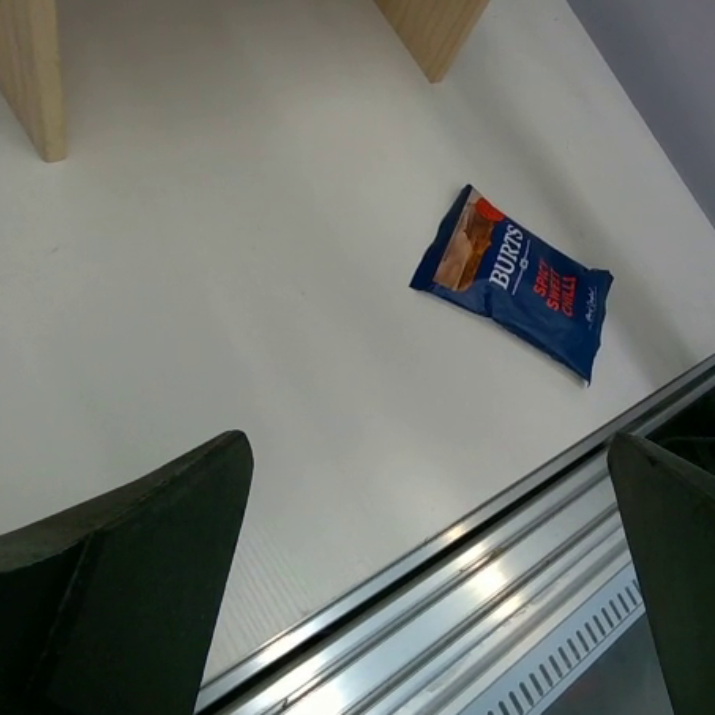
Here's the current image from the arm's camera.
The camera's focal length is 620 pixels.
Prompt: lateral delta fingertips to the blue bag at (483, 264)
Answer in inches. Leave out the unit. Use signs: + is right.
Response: 1.4

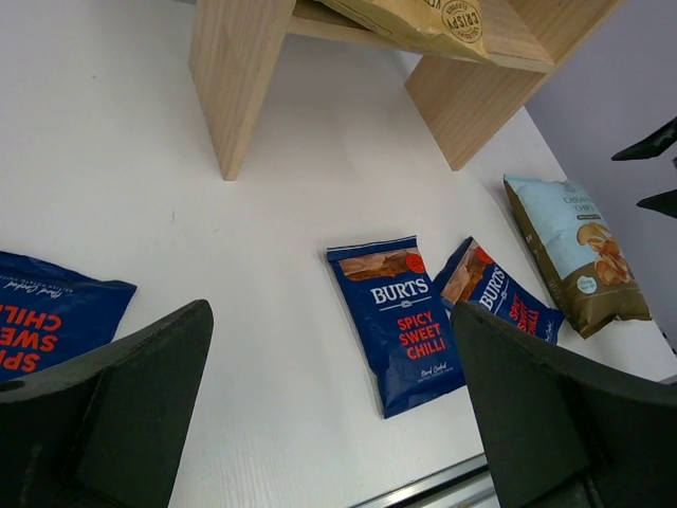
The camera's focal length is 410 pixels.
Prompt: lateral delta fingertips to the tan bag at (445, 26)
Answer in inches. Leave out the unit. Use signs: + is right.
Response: 3.8

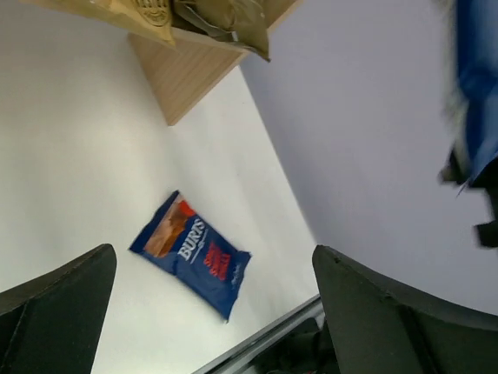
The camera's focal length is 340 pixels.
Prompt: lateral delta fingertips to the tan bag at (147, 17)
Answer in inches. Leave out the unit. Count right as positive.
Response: -2.7

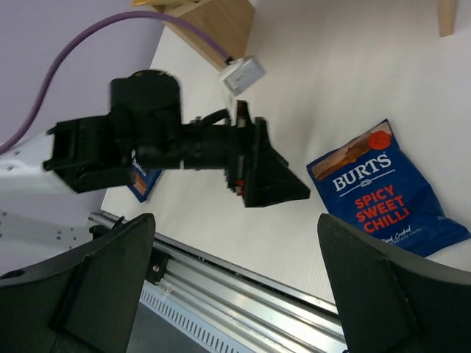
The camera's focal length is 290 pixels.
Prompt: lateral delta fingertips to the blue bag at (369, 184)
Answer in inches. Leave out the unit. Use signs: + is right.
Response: 6.9

